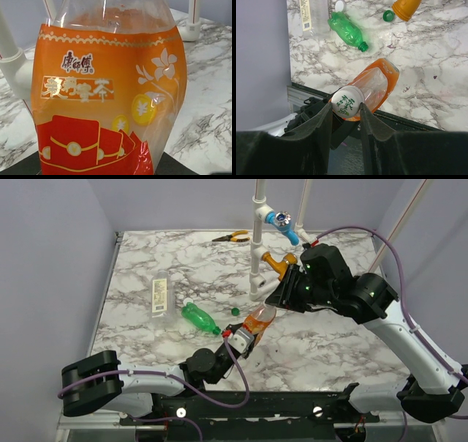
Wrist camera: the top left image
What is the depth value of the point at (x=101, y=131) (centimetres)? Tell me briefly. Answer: From the viewpoint of this photo, the point at (x=101, y=131) is 7.3 centimetres away.
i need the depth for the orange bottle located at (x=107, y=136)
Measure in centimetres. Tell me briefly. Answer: The estimated depth of the orange bottle located at (x=107, y=136) from the camera is 7.3 centimetres.
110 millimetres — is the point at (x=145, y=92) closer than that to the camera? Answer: yep
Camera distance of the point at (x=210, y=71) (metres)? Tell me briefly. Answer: Looking through the camera, the point at (x=210, y=71) is about 0.512 metres away.
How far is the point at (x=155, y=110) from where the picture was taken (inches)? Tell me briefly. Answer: Measured from the camera, the point at (x=155, y=110) is 3.2 inches away.
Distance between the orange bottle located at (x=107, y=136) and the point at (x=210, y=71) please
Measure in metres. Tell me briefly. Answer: Straight-line distance, the orange bottle located at (x=107, y=136) to the point at (x=210, y=71): 0.484 metres.
